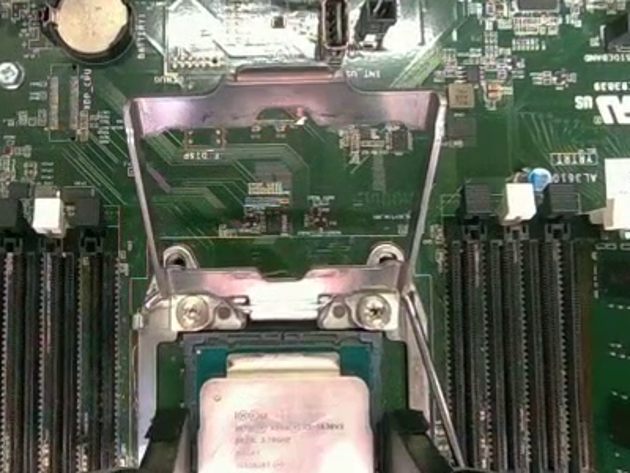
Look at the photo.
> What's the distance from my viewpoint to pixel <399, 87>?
17.3 centimetres
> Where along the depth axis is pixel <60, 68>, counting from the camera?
16.3 centimetres
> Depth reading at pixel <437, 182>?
17.2 centimetres
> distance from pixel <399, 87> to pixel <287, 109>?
3.1 centimetres
